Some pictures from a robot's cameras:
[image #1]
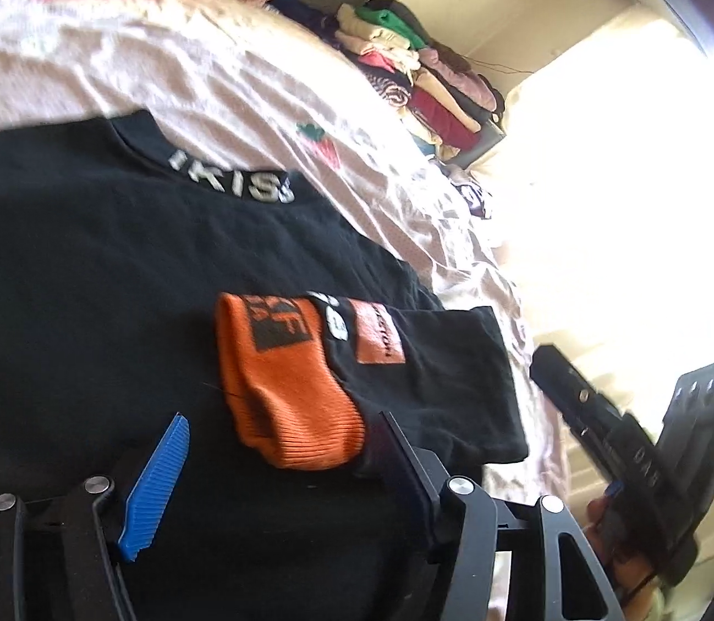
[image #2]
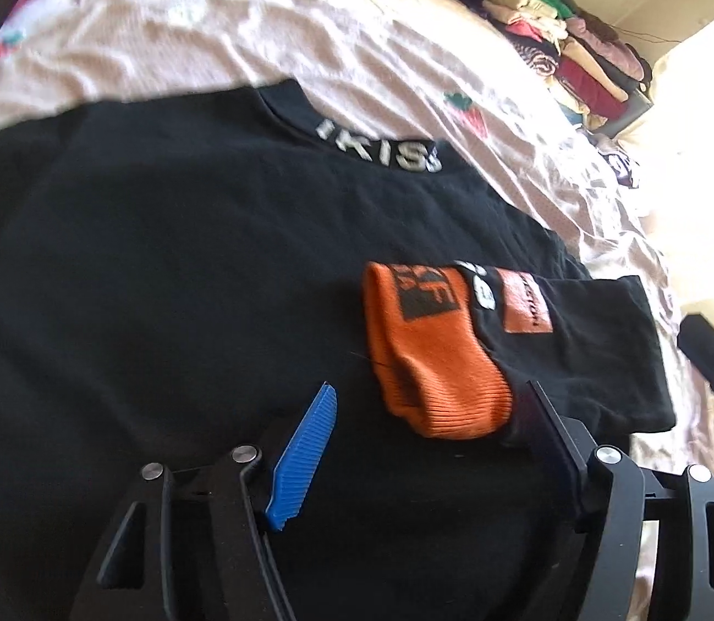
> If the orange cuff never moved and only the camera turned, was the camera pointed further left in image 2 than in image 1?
yes
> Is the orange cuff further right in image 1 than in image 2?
no
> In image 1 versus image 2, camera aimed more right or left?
right
